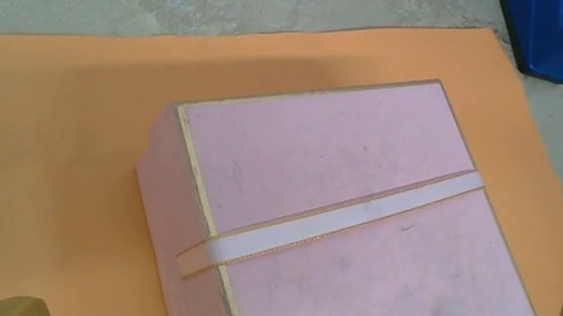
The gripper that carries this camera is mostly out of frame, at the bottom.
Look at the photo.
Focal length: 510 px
(1) In this image, is the pink gift box at 349,304 less than 20 centimetres from the tips of the fingers? Write 1 for yes and 0 for no.
Solution: 1
(2) Along the gripper's pointing direction, how far is the fingertip plane from the paper at 17,135? No need to be exact.
Solution: 13 centimetres
(3) In which direction and by how much should the end effector translate sideways to align with the paper at 17,135? No need to be exact.
Solution: 12 centimetres to the left
